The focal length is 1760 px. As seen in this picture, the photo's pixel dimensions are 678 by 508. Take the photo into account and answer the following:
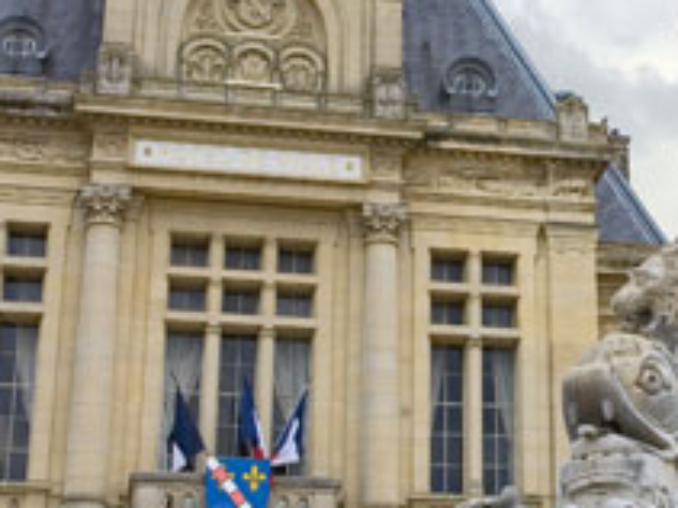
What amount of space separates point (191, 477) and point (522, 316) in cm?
693

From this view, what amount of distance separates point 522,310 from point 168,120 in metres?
7.34

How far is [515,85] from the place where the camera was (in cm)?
3699

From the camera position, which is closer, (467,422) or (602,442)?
(602,442)

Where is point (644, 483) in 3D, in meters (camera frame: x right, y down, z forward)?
(1.27, 0.96, 7.31)

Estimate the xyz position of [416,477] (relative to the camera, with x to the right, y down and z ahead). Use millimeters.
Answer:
(1387, 3954, 31612)

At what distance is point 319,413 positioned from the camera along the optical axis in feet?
105

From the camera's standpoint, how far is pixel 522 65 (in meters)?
37.5

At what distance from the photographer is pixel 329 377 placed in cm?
3209

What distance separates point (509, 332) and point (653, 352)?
24.6m

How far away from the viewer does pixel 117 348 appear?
31485 mm

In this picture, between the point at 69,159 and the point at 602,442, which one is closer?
the point at 602,442

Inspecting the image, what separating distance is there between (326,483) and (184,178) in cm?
608

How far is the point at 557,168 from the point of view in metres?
33.8

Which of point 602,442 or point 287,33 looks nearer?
point 602,442

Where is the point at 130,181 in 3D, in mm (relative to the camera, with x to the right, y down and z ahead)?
(-3640, -1300, 32115)

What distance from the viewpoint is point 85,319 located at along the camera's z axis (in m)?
31.4

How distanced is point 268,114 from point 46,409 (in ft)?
20.9

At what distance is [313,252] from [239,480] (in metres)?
5.13

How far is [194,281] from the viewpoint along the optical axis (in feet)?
106

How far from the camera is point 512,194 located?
33.6m
